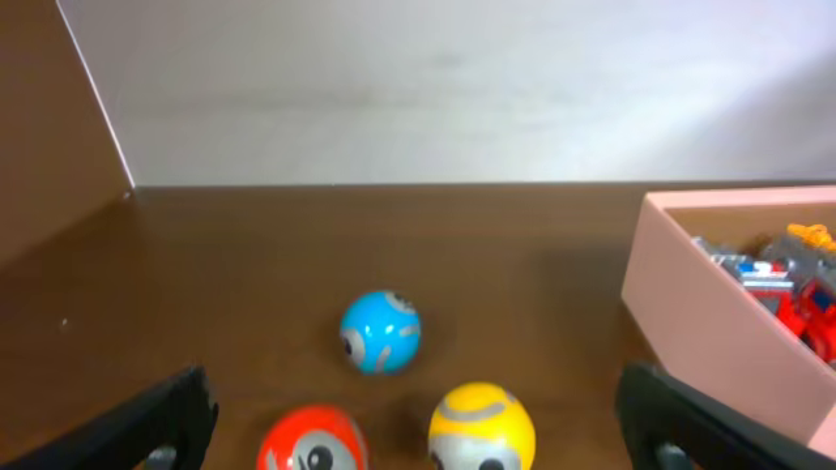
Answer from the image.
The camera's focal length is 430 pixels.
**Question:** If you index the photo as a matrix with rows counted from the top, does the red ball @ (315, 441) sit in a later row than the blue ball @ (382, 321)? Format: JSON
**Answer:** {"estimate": "yes"}

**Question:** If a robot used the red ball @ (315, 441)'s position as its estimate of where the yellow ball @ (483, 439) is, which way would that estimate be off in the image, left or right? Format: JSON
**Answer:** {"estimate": "left"}

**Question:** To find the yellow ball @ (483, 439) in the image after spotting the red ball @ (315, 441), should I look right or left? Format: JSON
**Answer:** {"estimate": "right"}

